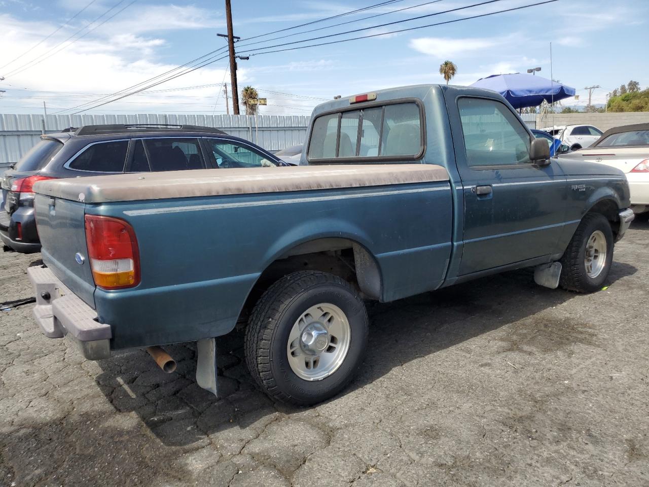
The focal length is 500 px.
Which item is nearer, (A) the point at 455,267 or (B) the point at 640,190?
(A) the point at 455,267

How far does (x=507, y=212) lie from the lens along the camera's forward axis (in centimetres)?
382

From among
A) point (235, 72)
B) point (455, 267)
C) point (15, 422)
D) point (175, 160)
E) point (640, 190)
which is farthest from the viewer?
point (235, 72)

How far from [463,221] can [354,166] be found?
862mm

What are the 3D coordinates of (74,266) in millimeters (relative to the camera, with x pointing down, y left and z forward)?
(119, 1319, 2658)

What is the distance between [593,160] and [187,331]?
756 cm

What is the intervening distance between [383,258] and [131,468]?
1.80 m

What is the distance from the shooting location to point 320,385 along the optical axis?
9.80 ft

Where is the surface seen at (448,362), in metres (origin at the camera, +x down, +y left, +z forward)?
(0.84, -0.88, 3.55)

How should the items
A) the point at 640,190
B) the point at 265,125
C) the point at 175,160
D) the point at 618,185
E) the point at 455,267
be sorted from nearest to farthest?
the point at 455,267 → the point at 618,185 → the point at 175,160 → the point at 640,190 → the point at 265,125

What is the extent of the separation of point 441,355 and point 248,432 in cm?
158

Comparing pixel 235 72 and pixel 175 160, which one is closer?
pixel 175 160

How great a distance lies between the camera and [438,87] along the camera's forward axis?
11.9ft

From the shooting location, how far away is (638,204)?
25.8 feet

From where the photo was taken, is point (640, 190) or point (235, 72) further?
point (235, 72)

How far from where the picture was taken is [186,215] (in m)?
2.42

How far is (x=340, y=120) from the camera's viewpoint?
4430 mm

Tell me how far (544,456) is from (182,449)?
1.82 m

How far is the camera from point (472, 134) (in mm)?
3783

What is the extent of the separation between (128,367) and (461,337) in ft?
8.31

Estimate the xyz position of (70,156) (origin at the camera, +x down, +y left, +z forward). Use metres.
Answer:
(-0.96, 2.82, 5.59)

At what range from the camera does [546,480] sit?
7.54 ft

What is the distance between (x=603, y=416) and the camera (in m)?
2.80
